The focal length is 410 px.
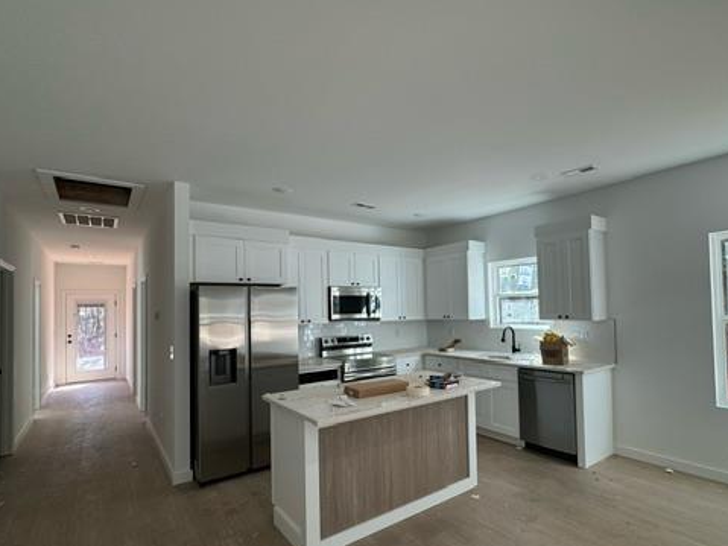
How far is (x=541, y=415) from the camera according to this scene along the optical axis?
4.07m

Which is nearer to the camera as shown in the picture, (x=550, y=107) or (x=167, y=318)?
(x=550, y=107)

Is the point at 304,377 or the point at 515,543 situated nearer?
the point at 515,543

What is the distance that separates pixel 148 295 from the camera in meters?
5.89

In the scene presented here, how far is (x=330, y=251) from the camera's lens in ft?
17.7

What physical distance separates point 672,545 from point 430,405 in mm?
1816

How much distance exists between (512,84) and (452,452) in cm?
273

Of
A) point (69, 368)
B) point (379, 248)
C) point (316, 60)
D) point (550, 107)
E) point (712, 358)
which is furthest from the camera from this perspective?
point (69, 368)

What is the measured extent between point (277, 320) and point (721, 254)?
4.19 meters

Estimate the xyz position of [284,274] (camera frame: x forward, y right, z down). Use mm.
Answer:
(4867, -873, 33)

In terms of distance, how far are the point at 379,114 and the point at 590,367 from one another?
3123 millimetres

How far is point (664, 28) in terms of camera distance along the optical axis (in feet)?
5.94

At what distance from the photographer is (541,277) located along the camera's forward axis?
177 inches

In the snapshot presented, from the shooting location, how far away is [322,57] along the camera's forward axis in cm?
214

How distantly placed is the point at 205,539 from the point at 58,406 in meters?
6.22

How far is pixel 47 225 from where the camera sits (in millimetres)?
6023

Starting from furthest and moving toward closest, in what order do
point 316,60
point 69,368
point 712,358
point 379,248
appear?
point 69,368, point 379,248, point 712,358, point 316,60

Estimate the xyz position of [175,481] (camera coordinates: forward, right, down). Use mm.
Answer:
(3897, -1715, 1933)

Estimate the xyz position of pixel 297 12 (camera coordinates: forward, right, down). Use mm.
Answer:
(1844, -264, -1075)

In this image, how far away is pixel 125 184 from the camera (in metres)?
4.16

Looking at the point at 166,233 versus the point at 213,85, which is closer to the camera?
the point at 213,85

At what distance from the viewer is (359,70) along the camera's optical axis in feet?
7.36

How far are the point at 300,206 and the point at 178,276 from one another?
156 centimetres
